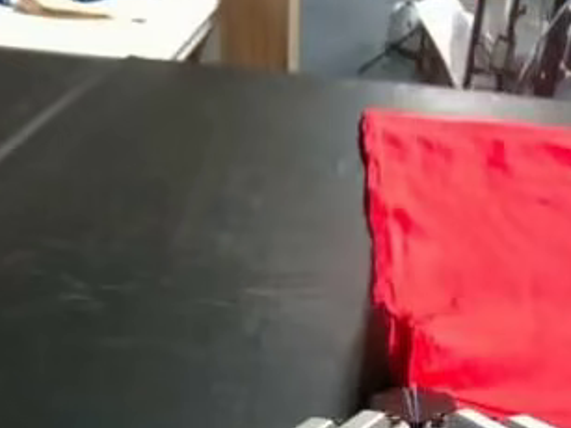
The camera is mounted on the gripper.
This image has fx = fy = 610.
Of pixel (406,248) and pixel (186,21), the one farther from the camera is pixel (186,21).
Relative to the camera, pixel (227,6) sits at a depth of 1248 mm.
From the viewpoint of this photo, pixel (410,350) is 275 mm away.
